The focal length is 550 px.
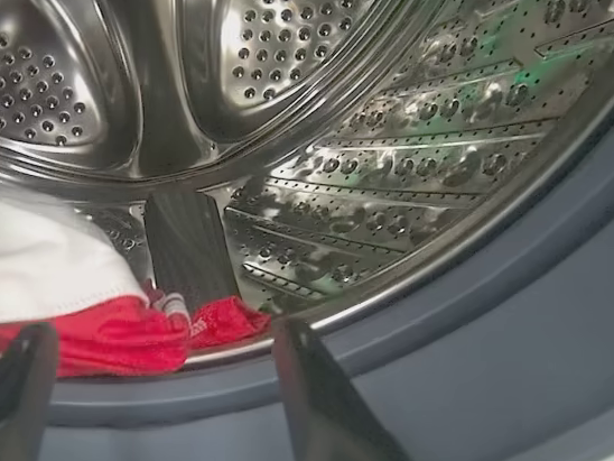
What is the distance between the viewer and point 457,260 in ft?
0.663

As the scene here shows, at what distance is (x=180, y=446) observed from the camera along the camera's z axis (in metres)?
0.191

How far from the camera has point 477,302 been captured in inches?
7.53

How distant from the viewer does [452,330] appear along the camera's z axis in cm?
19.4

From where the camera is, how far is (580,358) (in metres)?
0.165

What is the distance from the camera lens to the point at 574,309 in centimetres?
17.1
